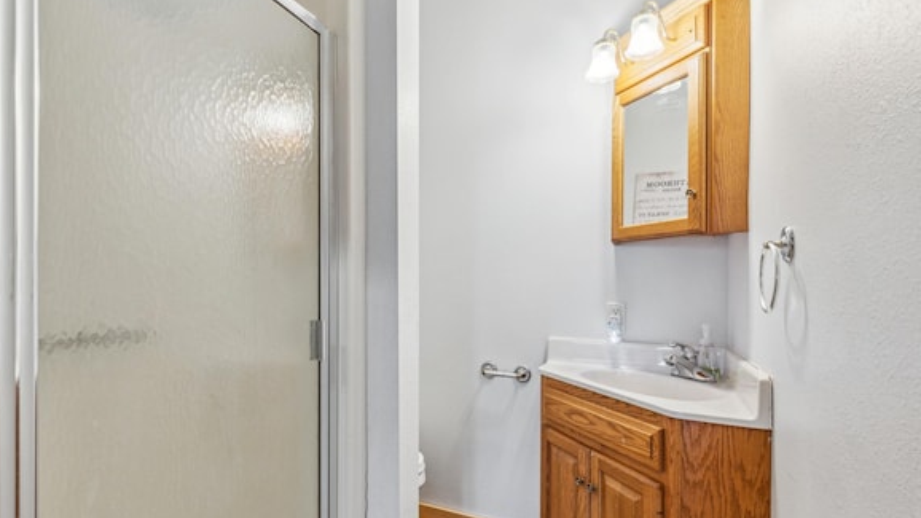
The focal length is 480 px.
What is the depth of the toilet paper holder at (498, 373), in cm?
211.9
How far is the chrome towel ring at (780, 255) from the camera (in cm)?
112.1
